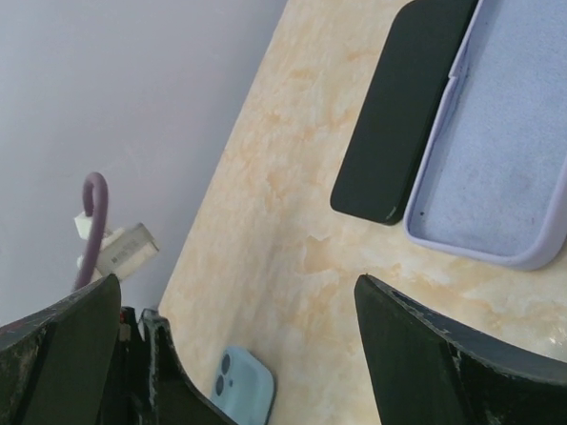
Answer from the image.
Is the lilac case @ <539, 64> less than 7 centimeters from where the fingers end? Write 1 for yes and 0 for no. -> 0
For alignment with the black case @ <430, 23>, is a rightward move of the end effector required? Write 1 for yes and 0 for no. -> 1
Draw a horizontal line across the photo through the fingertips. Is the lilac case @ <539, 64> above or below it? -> above
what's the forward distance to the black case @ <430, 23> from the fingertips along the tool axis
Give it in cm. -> 17.1
